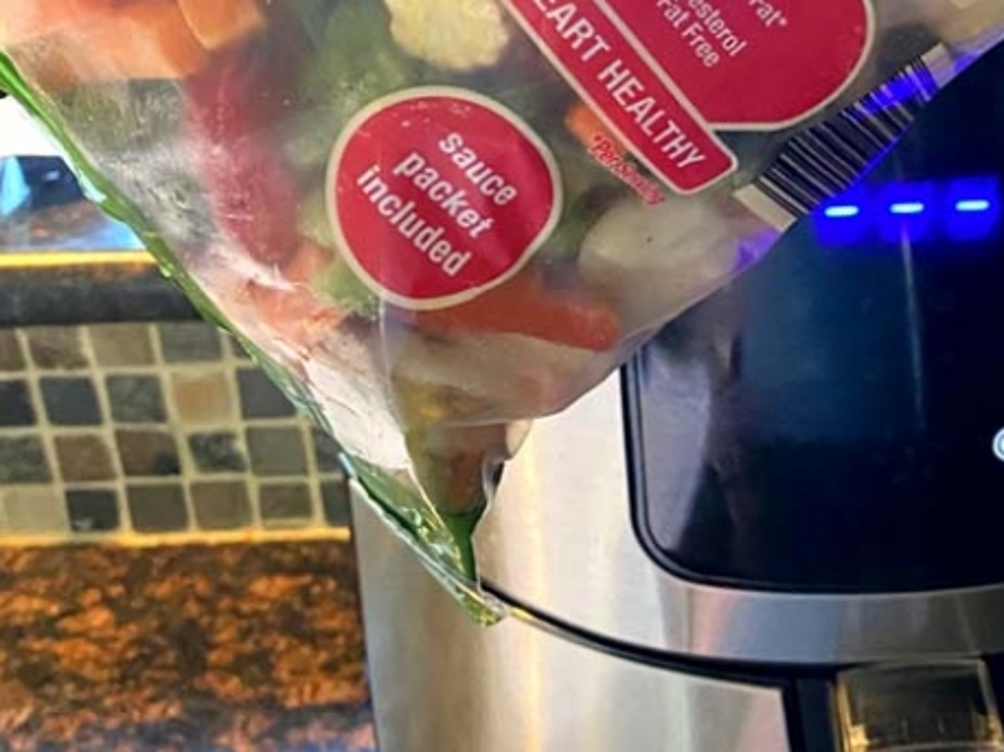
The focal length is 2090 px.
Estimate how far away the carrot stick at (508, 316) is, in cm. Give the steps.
Edge pixels: (423, 315), (618, 341)
Physical size: about 3.9 cm
Apparent size = sqrt((618 - 423)^2 + (341 - 315)^2) = 197 px
Depth = focal length * physical size / apparent size = 2090 * 3.9 / 197 = 41.4 cm
